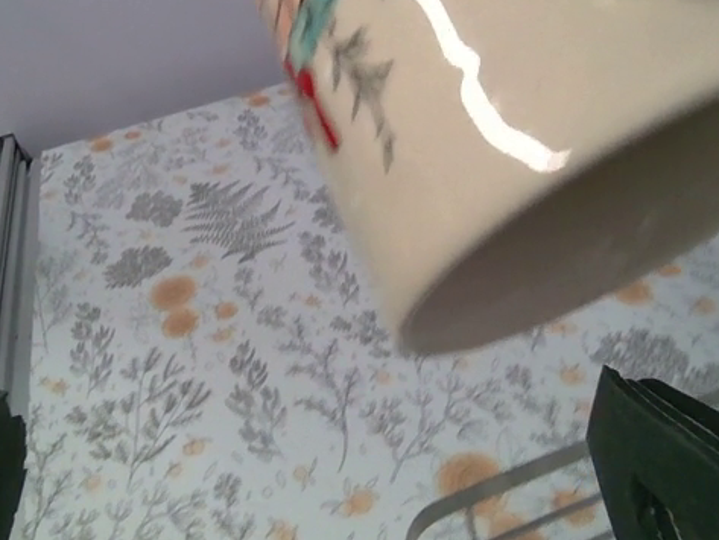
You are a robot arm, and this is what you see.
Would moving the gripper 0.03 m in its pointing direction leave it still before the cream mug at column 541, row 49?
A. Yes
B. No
B
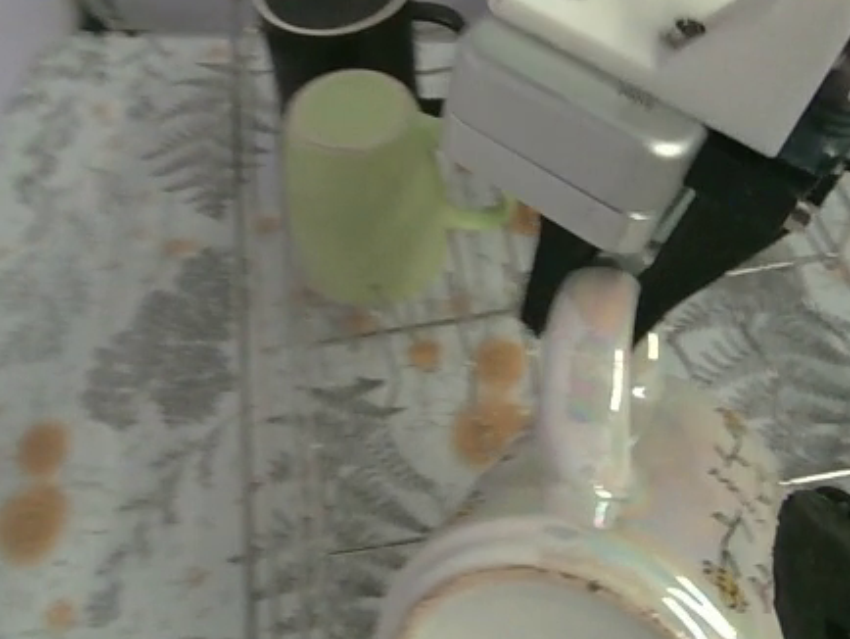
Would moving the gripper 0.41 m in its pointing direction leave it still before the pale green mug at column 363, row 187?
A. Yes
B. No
B
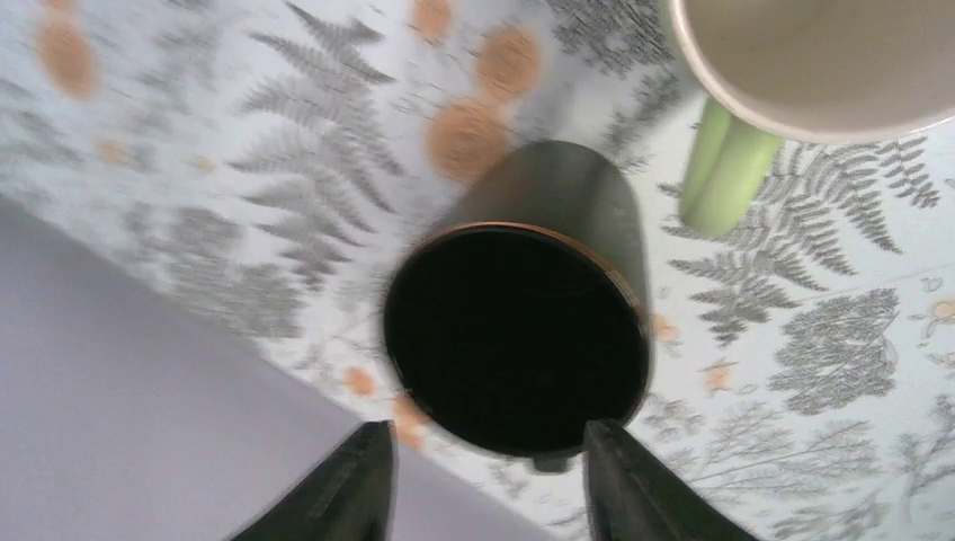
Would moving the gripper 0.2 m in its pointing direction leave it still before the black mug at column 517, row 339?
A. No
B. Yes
A
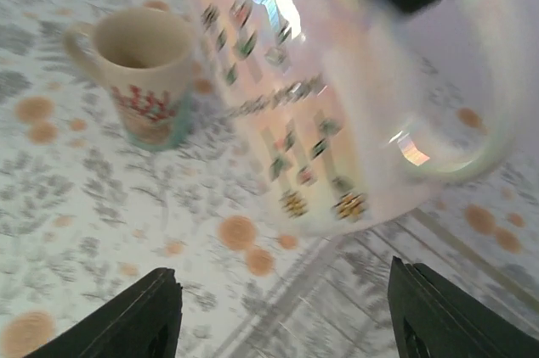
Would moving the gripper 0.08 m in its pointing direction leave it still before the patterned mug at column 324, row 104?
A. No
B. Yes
A
